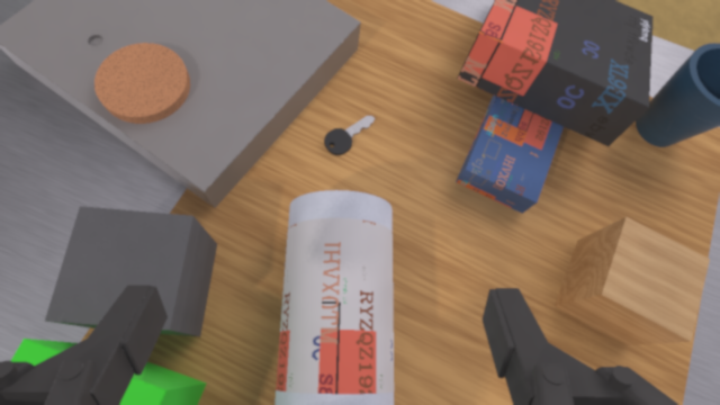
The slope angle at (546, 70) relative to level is 76 degrees.
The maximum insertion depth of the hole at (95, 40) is 0.003 m.
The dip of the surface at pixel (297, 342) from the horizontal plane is 41 degrees.
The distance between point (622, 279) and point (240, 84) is 0.250 m.
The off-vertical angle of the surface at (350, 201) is 83 degrees.
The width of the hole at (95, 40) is 0.009 m.
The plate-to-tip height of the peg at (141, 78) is 0.008 m.
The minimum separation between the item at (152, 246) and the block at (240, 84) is 0.023 m.
